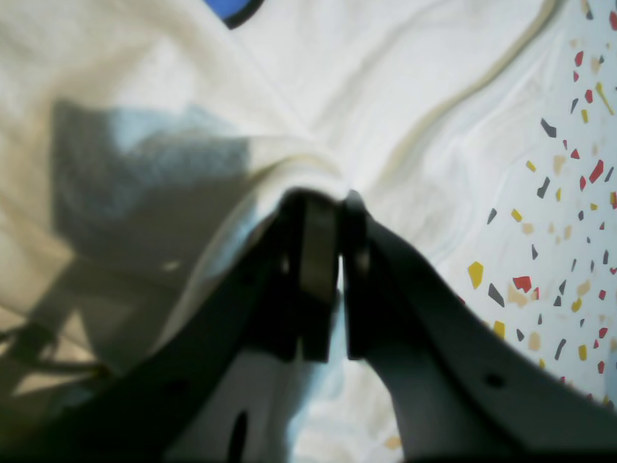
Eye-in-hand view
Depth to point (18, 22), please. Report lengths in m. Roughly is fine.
0.10
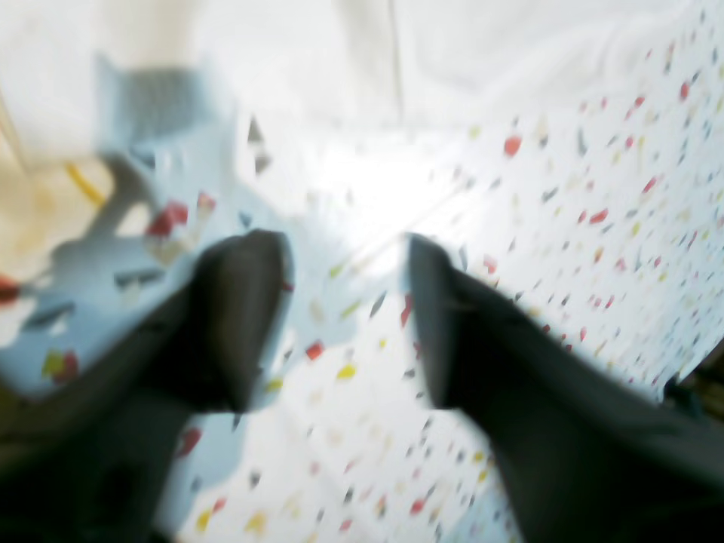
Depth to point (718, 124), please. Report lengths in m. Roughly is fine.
0.34
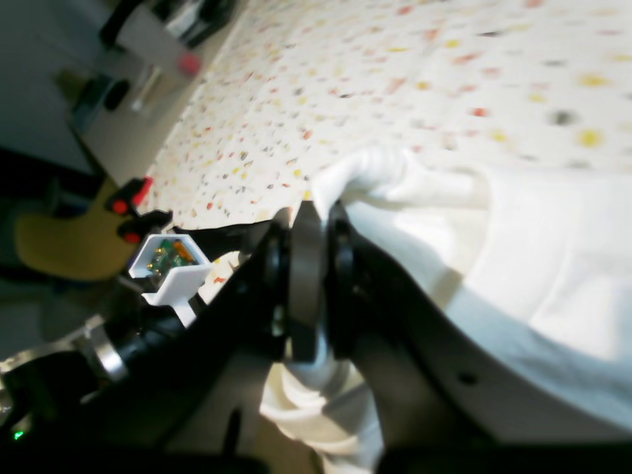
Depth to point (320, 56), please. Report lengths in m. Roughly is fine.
0.41
